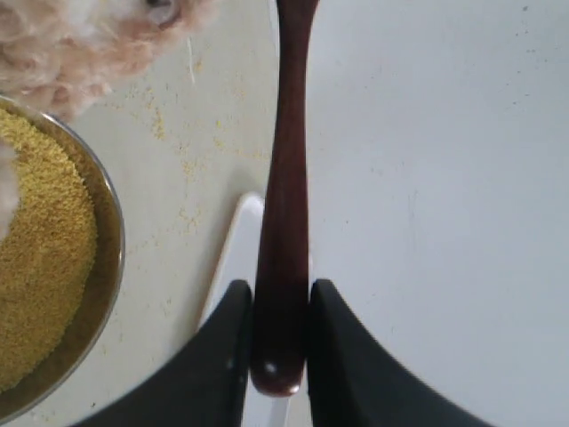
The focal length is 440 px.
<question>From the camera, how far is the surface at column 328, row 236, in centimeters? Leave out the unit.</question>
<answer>58.7</answer>
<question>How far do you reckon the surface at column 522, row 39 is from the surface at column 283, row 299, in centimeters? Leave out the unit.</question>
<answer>44.4</answer>
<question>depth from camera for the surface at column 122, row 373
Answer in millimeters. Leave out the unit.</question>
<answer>317</answer>
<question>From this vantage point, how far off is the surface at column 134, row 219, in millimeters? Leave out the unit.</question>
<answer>337</answer>
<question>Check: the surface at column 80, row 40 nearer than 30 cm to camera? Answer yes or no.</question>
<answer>yes</answer>
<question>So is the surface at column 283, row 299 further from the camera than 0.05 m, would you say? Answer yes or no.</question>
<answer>yes</answer>
